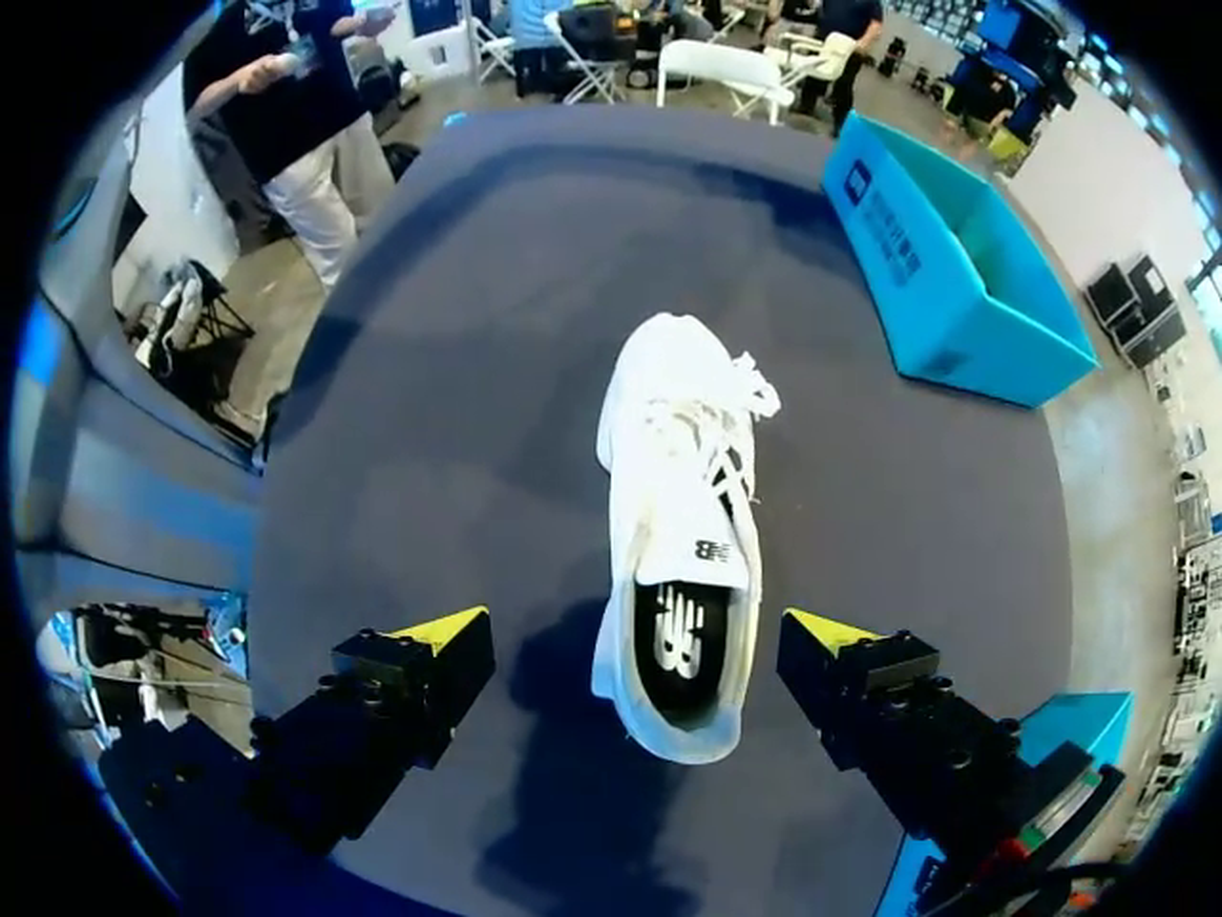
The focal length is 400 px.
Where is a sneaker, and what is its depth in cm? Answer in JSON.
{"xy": [678, 480], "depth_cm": 19.4}
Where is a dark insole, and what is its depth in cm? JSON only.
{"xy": [686, 652], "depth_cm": 18.1}
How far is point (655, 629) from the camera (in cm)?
18.2
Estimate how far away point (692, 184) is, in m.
0.420
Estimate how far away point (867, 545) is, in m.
0.289
